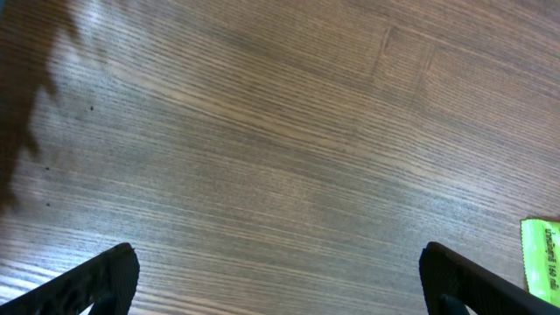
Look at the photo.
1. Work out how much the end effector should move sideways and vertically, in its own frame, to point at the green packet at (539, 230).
Move 20.6 cm to the right and 7.8 cm down.
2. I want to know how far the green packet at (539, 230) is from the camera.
Its depth is about 22.3 cm.
